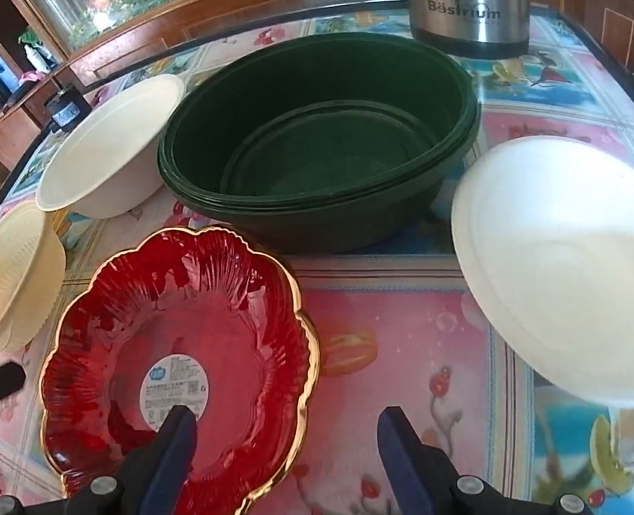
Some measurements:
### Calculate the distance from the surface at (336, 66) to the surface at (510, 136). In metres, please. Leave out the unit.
0.128

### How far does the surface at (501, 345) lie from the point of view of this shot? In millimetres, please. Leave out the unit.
148

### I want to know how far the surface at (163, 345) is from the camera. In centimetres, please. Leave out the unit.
18.4

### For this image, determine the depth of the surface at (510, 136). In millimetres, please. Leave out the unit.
220

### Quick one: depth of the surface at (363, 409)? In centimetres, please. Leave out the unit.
14.7

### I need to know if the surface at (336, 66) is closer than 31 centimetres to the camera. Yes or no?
yes

